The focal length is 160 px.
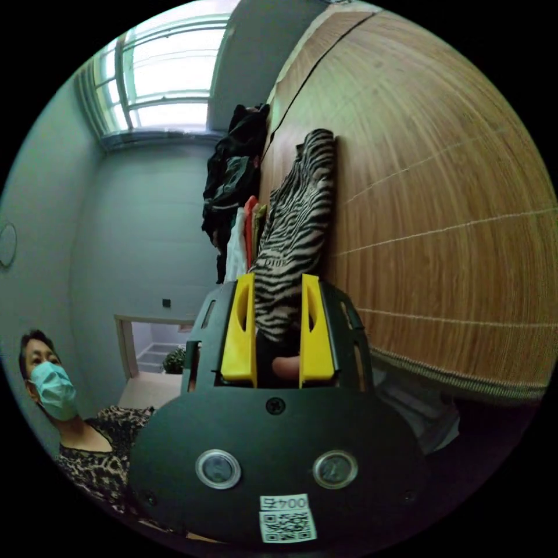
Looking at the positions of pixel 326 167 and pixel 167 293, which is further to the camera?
pixel 167 293

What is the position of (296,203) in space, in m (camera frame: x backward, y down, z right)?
(-0.315, -0.170, 0.034)

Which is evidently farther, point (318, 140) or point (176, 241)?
point (176, 241)

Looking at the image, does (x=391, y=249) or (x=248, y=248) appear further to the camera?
(x=248, y=248)

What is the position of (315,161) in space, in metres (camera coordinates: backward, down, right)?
(-0.234, -0.216, 0.062)

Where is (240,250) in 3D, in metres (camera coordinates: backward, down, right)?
(-0.664, -0.141, -0.168)

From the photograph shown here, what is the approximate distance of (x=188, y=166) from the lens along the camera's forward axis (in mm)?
2005

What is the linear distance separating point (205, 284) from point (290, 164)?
214.8cm

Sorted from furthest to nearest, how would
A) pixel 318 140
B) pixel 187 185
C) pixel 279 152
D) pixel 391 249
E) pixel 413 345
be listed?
pixel 187 185, pixel 279 152, pixel 318 140, pixel 391 249, pixel 413 345

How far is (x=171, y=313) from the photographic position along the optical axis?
2063 millimetres

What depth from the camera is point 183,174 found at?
199.4 cm

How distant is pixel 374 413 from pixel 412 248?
145 mm

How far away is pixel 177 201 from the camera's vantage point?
2007 millimetres

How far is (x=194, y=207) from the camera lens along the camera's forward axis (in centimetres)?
210.6

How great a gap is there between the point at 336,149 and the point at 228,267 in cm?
81.3

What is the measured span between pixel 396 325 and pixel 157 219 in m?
2.857

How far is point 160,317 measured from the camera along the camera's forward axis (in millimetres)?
2010

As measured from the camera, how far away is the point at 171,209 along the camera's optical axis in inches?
78.19

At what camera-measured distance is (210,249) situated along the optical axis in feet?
7.303

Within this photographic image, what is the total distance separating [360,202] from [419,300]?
143 mm

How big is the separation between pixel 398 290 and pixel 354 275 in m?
0.066

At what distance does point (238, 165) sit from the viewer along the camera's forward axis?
0.824 metres

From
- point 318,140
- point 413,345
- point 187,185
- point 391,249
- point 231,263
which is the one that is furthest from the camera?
point 187,185
